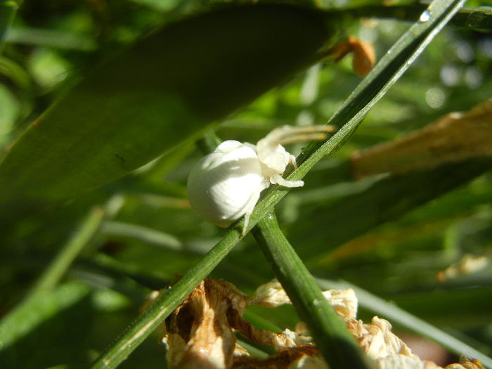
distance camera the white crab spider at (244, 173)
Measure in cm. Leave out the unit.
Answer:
5.3
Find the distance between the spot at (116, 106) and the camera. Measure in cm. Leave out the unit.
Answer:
5.4
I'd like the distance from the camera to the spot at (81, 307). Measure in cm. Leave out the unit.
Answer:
7.5
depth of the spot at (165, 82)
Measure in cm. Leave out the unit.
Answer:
5.4
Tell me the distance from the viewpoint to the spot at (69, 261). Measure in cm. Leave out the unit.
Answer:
7.9
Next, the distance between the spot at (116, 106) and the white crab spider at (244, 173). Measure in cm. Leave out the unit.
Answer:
1.1
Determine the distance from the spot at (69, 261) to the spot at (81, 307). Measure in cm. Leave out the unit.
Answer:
0.7
